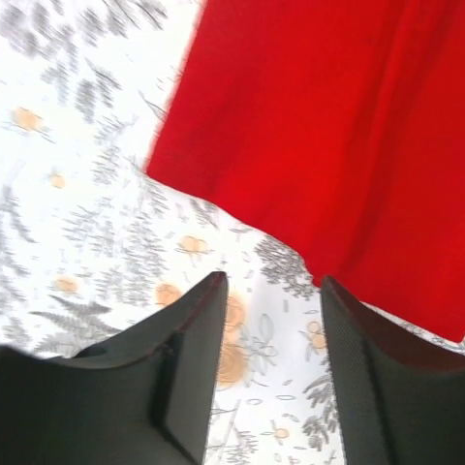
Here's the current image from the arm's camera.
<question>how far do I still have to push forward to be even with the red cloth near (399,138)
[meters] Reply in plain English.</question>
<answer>0.087 metres.</answer>
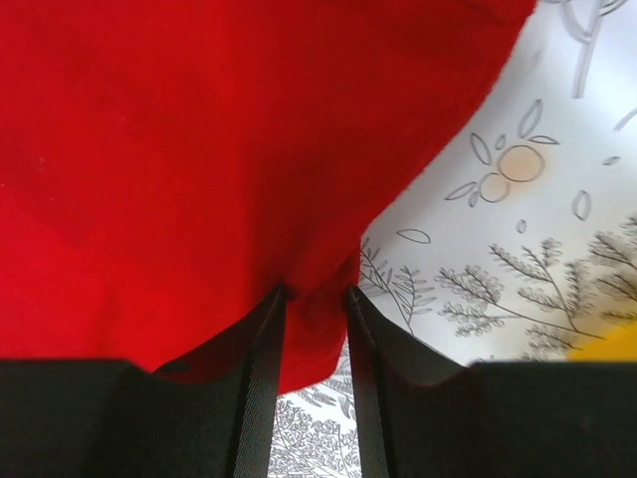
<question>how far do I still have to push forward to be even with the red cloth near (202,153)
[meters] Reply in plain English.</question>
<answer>0.023 metres.</answer>
